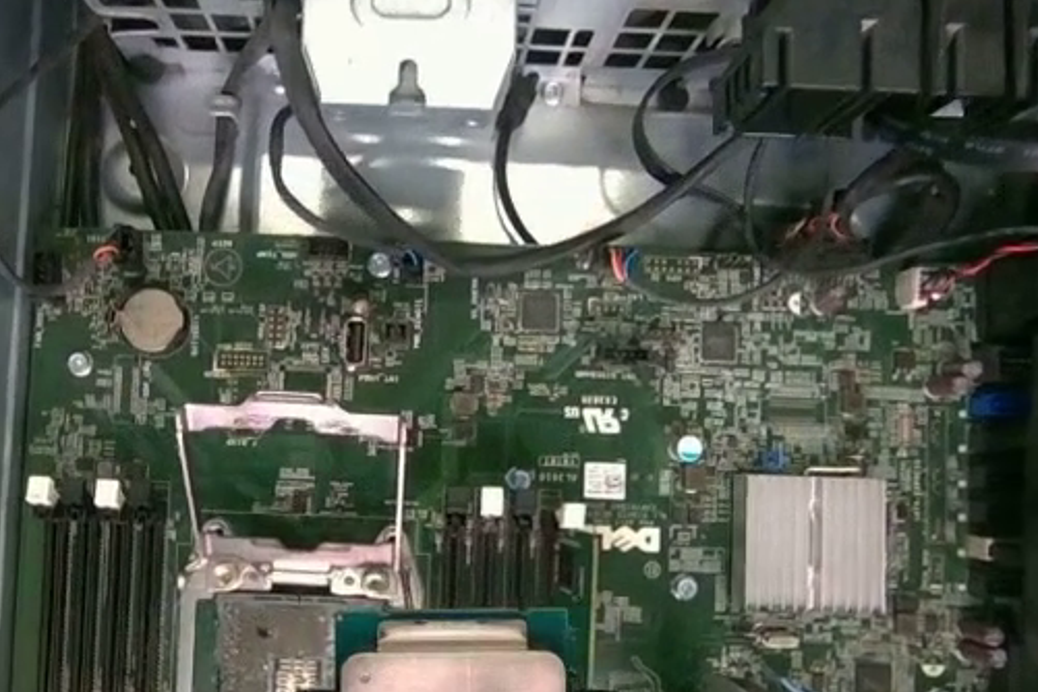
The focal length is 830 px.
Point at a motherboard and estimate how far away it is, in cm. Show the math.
Position in the image: (730, 485)
Edge pixels: (23, 530), (963, 542)
Size in the image = sqrt((963 - 23)^2 + (542 - 530)^2) = 940 px
Physical size ≈ 29.9 cm
Depth = focal length * physical size / size in the image = 830 * 29.9 / 940 = 26.4 cm
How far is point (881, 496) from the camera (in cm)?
25.1
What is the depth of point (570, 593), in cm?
25.3
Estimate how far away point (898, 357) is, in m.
0.261
